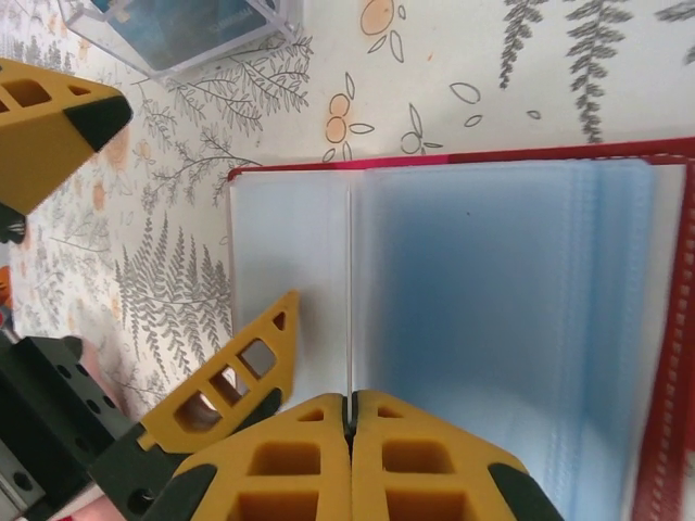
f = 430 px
**Needed: the hand-frame displacement taking the fingertips to the teal credit card @ column 169, row 32.**
left by 75mm, up by 79mm, forward by 132mm

